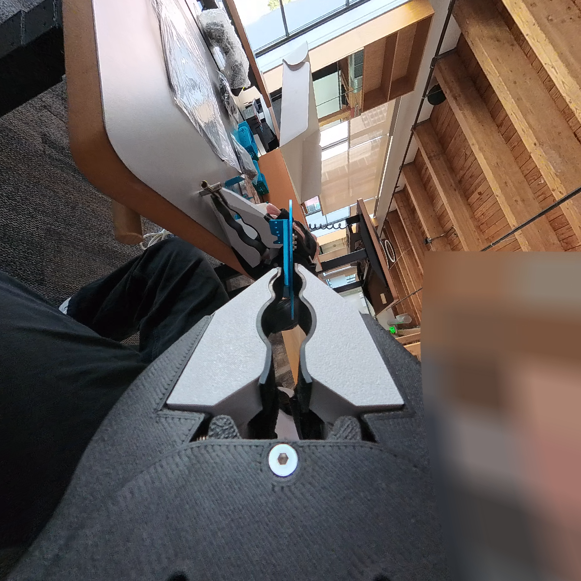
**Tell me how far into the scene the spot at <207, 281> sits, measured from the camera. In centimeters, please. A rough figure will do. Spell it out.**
Fifty-five centimetres

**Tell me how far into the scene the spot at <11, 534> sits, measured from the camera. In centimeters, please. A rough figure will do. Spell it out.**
Seventeen centimetres

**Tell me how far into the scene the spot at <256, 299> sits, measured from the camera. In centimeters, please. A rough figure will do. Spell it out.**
Ten centimetres

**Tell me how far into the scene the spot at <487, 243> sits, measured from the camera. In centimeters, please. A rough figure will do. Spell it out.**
Four hundred twelve centimetres

